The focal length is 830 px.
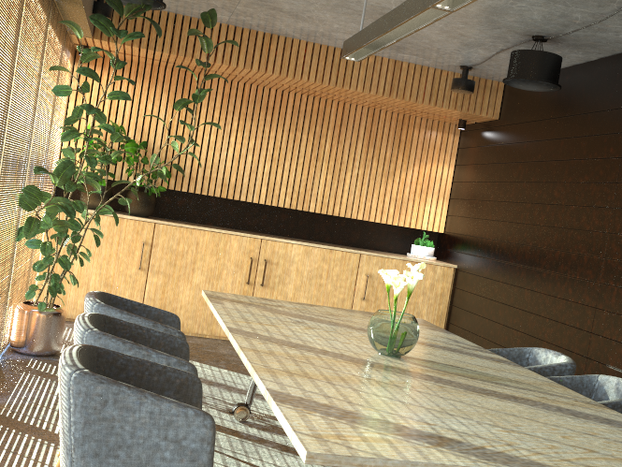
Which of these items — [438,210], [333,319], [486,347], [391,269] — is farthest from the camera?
[438,210]

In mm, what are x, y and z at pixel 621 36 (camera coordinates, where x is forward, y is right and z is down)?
(6828, 2572, -1634)

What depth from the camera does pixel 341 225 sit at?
10758 millimetres

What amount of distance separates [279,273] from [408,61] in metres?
2.87

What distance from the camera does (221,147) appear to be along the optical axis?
1038 centimetres

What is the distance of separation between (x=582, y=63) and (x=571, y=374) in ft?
12.1

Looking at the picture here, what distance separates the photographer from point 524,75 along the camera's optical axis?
7.14 meters

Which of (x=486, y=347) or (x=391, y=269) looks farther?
(x=391, y=269)

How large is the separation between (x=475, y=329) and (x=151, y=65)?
194 inches

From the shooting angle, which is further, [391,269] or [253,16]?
[391,269]

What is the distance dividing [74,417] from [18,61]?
3285 millimetres

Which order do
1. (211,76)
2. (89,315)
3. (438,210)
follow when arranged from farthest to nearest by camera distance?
(438,210) > (211,76) > (89,315)

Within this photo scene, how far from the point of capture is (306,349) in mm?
4422

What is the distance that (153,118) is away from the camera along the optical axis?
9982 millimetres

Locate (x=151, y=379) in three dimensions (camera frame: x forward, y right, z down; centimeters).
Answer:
(378, -72, 66)

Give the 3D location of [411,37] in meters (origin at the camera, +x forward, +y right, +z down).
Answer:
(8.17, 0.99, -1.93)

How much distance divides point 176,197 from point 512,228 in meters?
4.09

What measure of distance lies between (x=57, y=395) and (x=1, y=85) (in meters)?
2.36

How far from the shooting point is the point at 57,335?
745cm

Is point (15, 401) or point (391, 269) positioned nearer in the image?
point (15, 401)

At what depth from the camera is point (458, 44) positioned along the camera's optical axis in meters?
8.11

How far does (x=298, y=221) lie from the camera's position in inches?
419

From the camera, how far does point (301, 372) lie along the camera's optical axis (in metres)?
3.80
